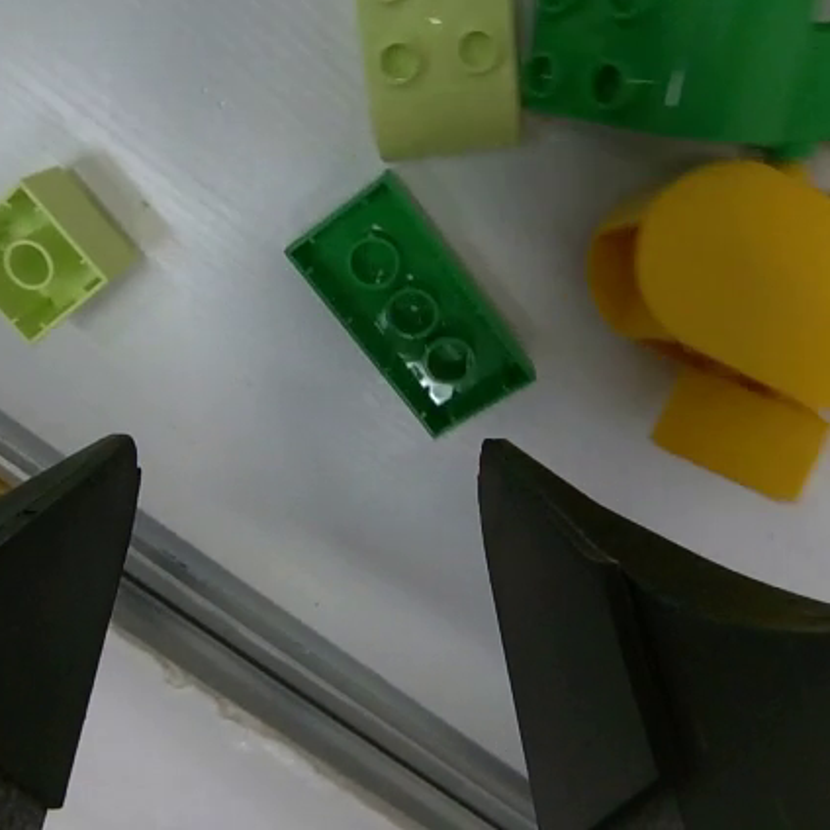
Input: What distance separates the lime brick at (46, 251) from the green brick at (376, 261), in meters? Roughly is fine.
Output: 0.08
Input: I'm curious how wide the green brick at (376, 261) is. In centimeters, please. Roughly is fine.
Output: 3
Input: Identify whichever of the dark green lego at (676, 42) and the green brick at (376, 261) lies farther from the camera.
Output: green brick
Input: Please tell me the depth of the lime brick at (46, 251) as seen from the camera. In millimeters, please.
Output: 189
